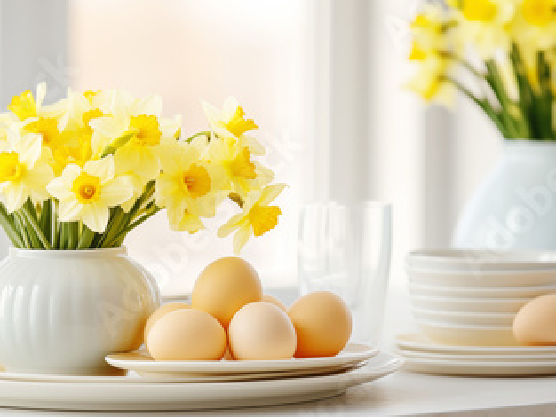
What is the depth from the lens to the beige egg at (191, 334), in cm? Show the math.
Edge pixels: (146, 337), (226, 337)
Physical size parallel to the image plane ≈ 5.5 cm
Size in pixels = 226 − 146 = 80 px
Focal length ≈ 2260 px
Depth = focal length × physical size ÷ size in pixels = 2260 × 5.5 ÷ 80 = 155.4 cm
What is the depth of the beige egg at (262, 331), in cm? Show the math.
Edge pixels: (227, 331), (295, 331)
Physical size parallel to the image plane ≈ 4.7 cm
Size in pixels = 295 − 227 = 68 px
Depth = focal length × physical size ÷ size in pixels = 2260 × 4.7 ÷ 68 = 156.2 cm
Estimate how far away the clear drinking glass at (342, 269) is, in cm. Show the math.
Edge pixels: (359, 202), (354, 342)
Physical size parallel to the image plane ≈ 11.6 cm
Size in pixels = √((359 − 354)² + (342 − 202)²) = 140 px
Depth = focal length × physical size ÷ size in pixels = 2260 × 11.6 ÷ 140 = 187.3 cm
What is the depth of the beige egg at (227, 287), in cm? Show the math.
Edge pixels: (192, 307), (249, 262)
Physical size parallel to the image plane ≈ 5.1 cm
Size in pixels = √((249 − 192)² + (307 − 262)²) = 73 px
Depth = focal length × physical size ÷ size in pixels = 2260 × 5.1 ÷ 73 = 157.9 cm
